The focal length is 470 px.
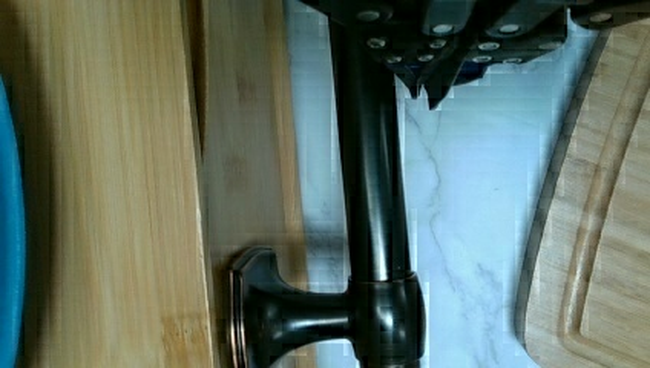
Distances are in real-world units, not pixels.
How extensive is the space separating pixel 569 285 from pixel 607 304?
1.7 cm

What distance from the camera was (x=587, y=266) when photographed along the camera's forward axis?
0.204 metres

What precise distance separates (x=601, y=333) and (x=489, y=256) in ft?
0.193

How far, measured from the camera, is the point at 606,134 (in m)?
0.212

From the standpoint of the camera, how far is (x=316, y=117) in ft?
0.824

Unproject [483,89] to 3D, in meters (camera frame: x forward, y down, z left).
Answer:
(0.240, -0.045, -0.077)

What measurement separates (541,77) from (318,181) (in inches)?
4.88

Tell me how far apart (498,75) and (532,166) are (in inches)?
1.90

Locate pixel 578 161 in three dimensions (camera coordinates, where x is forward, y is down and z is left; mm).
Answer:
(208, -8, -108)

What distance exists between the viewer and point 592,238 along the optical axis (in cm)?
20.6

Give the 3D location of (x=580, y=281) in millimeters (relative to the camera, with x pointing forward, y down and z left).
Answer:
(204, 44, -106)

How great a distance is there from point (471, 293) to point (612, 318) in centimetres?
6.4

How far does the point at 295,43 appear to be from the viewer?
25.2 centimetres

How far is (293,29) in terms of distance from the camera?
252mm

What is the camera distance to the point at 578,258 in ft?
0.670

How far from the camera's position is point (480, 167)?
241 millimetres

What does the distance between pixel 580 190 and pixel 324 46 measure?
142mm

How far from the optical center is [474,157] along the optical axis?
24.1 centimetres
